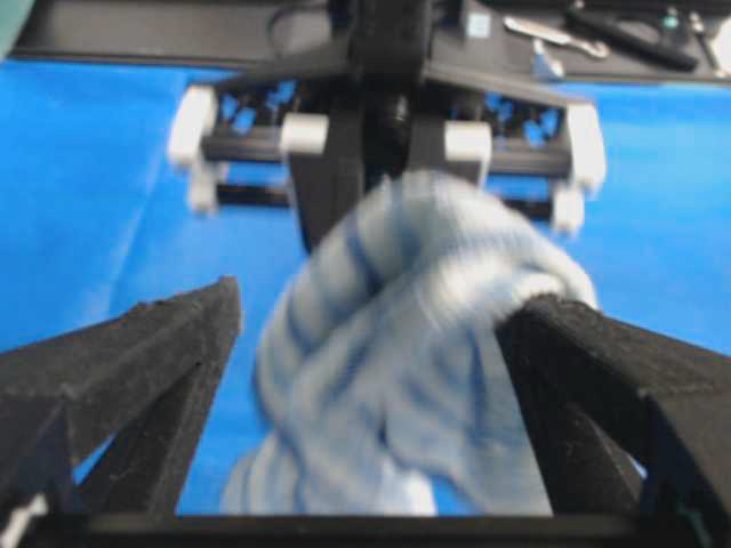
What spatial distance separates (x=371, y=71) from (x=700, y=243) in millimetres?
406

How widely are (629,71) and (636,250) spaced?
264 mm

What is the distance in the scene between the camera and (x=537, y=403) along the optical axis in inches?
5.48

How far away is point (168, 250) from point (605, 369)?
1.520 ft

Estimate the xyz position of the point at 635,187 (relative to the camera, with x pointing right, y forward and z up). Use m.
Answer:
(0.228, 0.586, 0.066)

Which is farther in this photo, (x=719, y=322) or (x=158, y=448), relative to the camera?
(x=719, y=322)

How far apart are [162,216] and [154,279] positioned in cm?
6.5

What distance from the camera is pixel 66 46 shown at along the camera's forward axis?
72.6 cm

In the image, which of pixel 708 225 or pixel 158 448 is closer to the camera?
pixel 158 448

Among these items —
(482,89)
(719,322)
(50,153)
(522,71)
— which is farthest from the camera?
(522,71)

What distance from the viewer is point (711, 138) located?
0.632 meters

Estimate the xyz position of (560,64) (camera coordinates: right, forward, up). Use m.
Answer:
(0.207, 0.723, 0.204)

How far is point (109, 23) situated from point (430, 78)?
2.063 feet

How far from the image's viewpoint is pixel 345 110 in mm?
233

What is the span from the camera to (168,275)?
512 mm

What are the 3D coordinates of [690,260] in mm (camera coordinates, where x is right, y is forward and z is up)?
(247, 530, 6)

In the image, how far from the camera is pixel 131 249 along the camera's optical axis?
0.529 metres

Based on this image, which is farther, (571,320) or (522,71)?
(522,71)

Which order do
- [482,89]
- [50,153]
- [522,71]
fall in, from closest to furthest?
[482,89] → [50,153] → [522,71]

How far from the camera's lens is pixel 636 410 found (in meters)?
0.088

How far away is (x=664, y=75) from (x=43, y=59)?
0.605 m

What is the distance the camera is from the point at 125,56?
70.7cm

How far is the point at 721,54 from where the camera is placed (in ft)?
2.438
